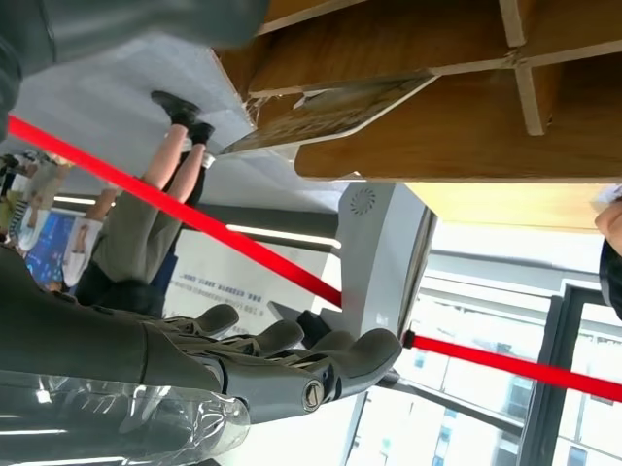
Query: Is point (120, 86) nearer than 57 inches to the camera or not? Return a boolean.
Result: false
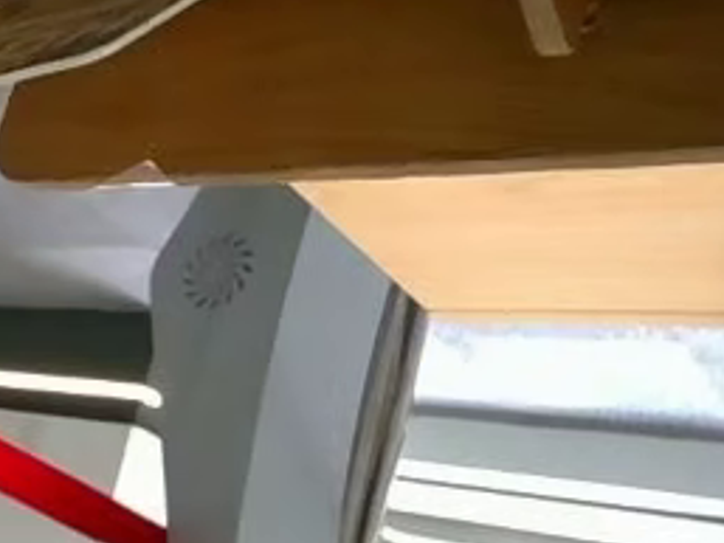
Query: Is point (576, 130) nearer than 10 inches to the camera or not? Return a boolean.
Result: true
